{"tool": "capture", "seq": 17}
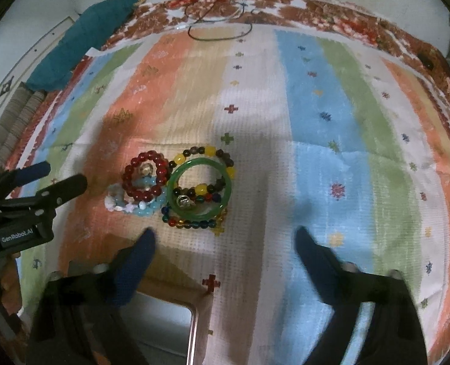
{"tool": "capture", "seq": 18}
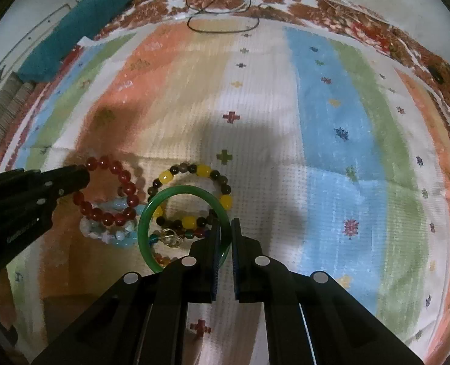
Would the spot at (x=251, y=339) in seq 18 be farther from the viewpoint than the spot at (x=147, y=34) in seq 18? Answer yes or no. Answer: no
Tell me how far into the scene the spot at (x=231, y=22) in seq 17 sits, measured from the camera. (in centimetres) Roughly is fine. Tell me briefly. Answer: Around 39 cm.
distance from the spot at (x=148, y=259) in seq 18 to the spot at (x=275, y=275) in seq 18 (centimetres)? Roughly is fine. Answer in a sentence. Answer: I'd say 9 cm.
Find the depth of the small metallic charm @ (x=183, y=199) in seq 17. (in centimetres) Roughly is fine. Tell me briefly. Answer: Around 21 cm.
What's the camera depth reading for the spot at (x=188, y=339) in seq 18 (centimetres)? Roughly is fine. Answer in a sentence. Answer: It's roughly 12 cm from the lens.
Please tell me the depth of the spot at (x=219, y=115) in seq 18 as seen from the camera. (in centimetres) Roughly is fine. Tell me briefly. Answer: Estimated at 21 cm.
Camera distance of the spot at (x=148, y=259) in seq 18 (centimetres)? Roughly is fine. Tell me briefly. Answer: Around 12 cm.
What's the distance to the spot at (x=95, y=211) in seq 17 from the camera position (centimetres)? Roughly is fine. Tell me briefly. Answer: Roughly 21 cm.
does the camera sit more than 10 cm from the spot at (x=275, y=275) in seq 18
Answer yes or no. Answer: no
